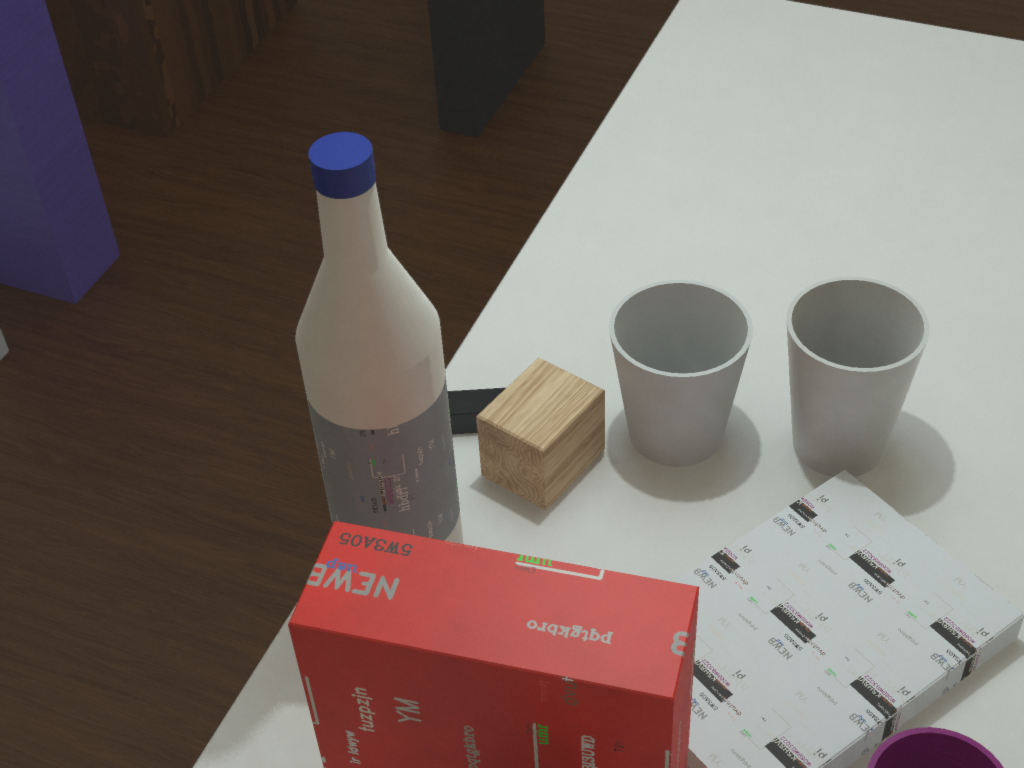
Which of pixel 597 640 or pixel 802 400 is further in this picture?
pixel 802 400

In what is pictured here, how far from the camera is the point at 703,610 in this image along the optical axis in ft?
2.816

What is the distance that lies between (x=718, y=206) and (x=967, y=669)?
438 millimetres

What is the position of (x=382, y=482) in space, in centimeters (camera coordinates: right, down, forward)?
(-7.0, 5.3, 82.3)

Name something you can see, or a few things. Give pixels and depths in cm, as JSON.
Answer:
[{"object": "block", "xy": [541, 432], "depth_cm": 91.6}]

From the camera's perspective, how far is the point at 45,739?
1804mm

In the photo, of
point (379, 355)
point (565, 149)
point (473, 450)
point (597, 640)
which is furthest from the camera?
point (565, 149)

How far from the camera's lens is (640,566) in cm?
91.1

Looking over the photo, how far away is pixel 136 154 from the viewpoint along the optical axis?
2637 mm

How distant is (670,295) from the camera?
956mm

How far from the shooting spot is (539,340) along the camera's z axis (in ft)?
3.463

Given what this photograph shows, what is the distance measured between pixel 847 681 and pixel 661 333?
260 millimetres

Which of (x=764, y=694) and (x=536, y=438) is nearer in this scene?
(x=764, y=694)

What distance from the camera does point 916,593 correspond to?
2.821ft

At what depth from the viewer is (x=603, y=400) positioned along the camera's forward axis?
0.945m

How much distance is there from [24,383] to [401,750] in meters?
1.690

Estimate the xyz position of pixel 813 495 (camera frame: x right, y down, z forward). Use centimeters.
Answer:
(18.2, 6.7, 91.5)

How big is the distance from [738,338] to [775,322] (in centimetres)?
12.7
